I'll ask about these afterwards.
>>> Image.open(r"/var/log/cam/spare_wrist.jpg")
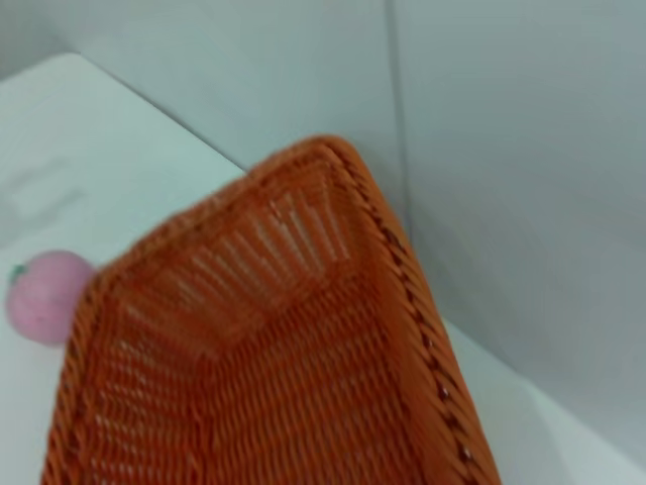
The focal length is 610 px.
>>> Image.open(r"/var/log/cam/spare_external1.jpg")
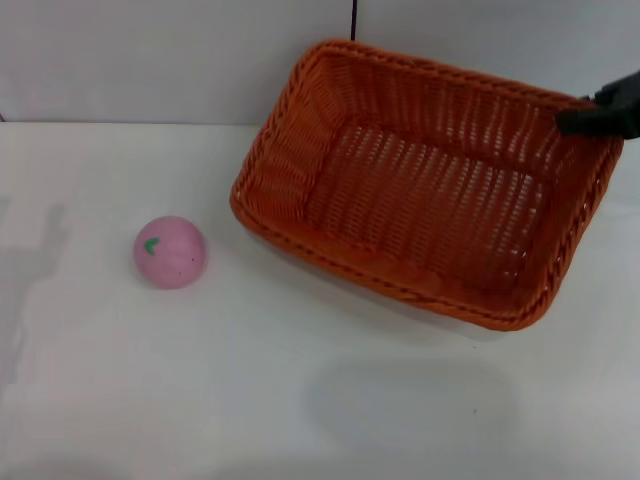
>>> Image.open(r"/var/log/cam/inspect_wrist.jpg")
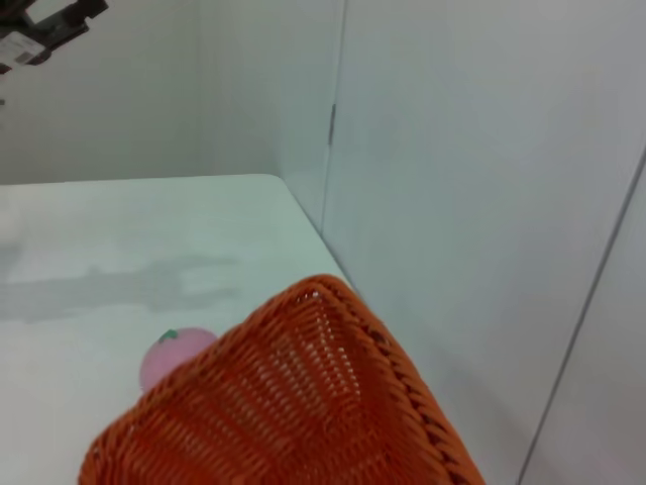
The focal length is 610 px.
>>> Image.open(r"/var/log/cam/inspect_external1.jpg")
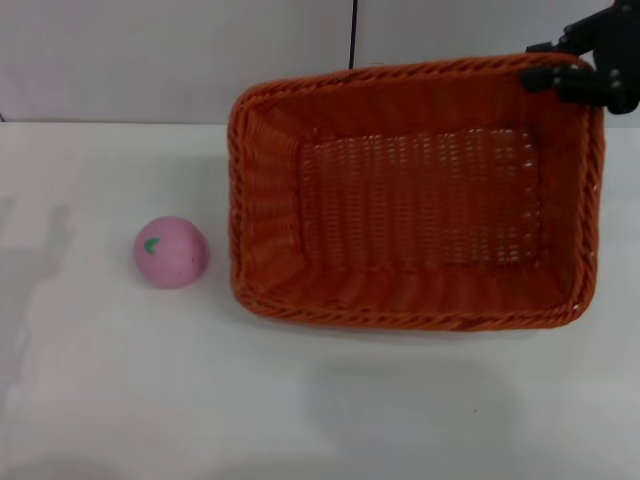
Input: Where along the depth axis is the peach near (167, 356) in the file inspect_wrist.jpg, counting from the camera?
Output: 47.4 centimetres
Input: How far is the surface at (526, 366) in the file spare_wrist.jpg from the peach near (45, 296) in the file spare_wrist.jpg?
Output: 33.4 centimetres
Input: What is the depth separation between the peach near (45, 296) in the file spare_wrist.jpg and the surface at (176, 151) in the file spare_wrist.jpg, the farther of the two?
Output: 17.1 centimetres
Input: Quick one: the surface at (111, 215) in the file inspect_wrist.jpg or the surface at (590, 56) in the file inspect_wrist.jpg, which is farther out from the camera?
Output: the surface at (111, 215) in the file inspect_wrist.jpg
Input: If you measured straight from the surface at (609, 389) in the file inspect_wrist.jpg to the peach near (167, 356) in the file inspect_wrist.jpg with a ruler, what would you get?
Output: 31.0 centimetres
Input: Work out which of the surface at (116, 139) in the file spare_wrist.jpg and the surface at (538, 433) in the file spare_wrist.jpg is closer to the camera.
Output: the surface at (538, 433) in the file spare_wrist.jpg
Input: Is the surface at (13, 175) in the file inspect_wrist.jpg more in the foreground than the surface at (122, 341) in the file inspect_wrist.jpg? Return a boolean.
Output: false
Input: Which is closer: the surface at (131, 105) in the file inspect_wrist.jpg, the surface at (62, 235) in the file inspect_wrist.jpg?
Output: the surface at (62, 235) in the file inspect_wrist.jpg
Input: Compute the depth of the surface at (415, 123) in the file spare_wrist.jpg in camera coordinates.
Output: 33.3 centimetres
